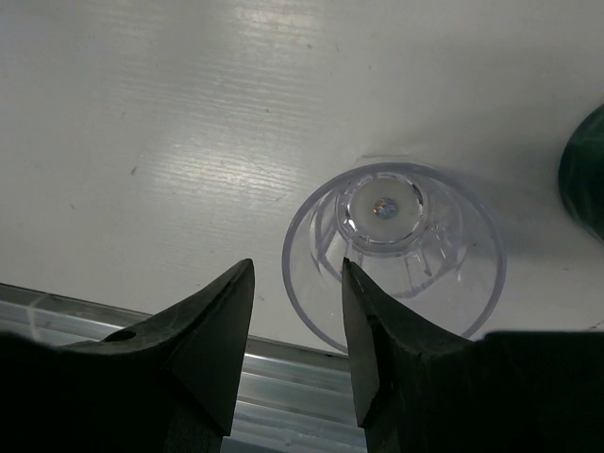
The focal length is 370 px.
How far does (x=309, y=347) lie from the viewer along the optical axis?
0.264 meters

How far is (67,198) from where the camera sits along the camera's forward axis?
0.847ft

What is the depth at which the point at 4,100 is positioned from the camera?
242mm

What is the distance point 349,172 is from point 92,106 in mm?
169

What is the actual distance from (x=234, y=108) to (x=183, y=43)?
0.150 feet

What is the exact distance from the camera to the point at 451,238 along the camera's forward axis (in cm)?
22.2

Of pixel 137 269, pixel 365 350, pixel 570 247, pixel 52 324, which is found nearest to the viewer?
pixel 365 350

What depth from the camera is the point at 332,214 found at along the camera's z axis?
0.754 feet

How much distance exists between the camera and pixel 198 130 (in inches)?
8.93

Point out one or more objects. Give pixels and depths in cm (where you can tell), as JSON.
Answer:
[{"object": "dark green mug", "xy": [590, 170], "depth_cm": 18.1}, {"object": "clear glass", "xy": [396, 241]}]

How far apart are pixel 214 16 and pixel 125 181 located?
0.393ft

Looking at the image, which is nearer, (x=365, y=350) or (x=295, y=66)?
(x=365, y=350)

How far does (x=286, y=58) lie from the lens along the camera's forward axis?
0.206 meters

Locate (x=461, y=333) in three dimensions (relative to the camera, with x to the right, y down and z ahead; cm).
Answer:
(9.9, 7.1, 24.1)

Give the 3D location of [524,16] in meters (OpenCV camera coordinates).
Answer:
(0.106, -0.103, 0.181)

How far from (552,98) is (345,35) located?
0.113 meters

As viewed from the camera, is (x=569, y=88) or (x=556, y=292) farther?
(x=556, y=292)

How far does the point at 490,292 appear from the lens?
0.750 feet
